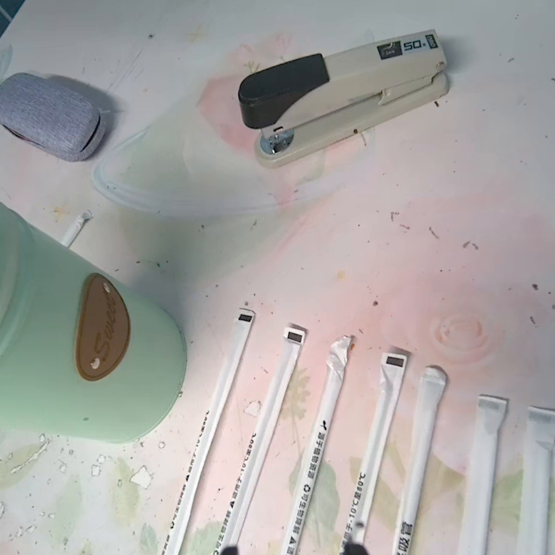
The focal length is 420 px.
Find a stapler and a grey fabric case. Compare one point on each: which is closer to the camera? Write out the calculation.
Stapler: at (319, 98), depth ≈ 30.4 cm
Grey fabric case: at (35, 106), depth ≈ 42.7 cm
Compare the depths: 30.4 < 42.7
Closer: stapler
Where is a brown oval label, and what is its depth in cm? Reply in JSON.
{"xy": [102, 329], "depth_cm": 23.8}
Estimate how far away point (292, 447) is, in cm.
27.3
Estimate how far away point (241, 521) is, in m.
0.269
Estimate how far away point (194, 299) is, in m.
0.335
